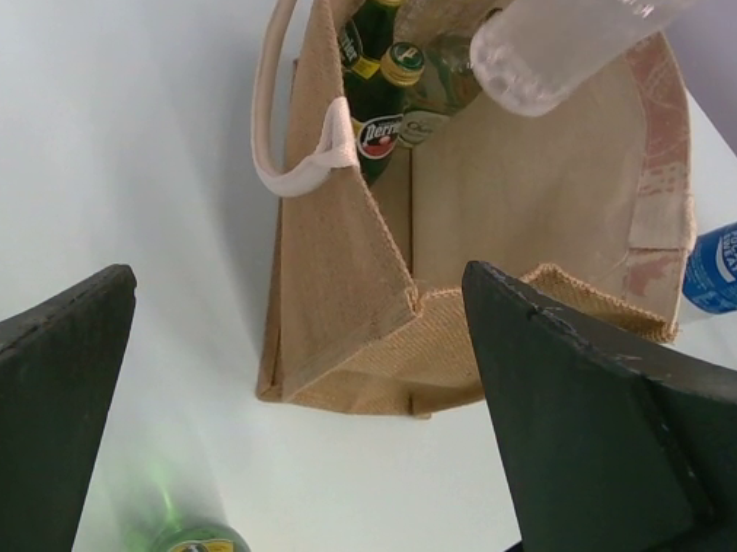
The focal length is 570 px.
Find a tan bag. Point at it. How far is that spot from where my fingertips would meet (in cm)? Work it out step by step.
Where the fingertips would meet: pixel (296, 274), depth ≈ 14.9 cm
Tan bag: pixel (571, 198), depth ≈ 39.9 cm
Forward = object depth − fingertip depth = 39.9 − 14.9 = 25.0 cm
Right of the fingertips ≈ 19.1 cm
Down from the fingertips ≈ -2.3 cm
Total distance = √(forward² + right² + down²) = √(25.0² + 19.1² + (-2.3)²) = 31.5 cm
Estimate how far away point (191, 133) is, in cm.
52.8
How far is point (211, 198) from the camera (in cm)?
50.6
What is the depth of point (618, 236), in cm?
32.9
